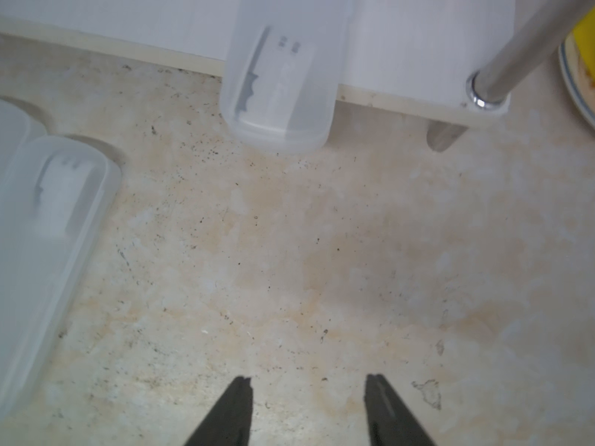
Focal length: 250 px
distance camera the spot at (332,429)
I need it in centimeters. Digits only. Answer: 19.8
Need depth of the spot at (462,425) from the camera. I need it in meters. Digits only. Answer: 0.197
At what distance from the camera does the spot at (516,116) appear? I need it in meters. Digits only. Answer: 0.245
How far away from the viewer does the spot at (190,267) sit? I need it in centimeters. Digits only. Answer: 22.3
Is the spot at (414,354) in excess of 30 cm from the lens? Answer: nope
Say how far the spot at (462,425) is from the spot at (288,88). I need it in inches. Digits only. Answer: 11.1
